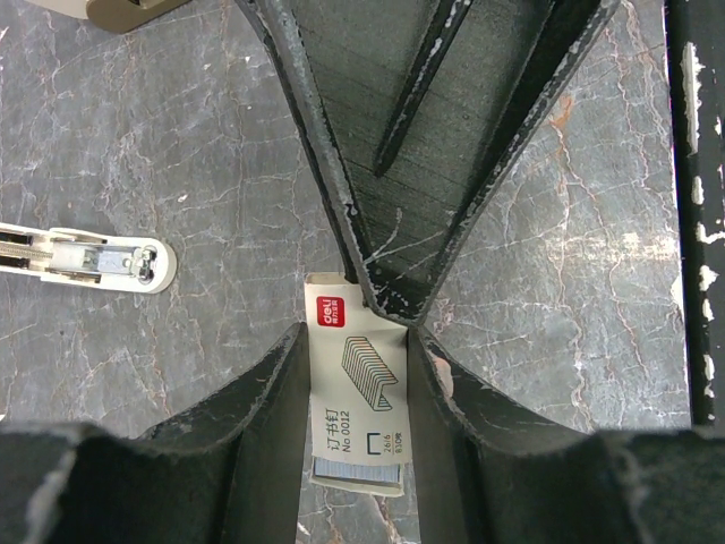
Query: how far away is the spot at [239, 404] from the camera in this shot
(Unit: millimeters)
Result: 86
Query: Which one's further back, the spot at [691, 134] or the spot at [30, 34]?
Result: spot at [30, 34]
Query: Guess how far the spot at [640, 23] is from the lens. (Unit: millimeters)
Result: 201
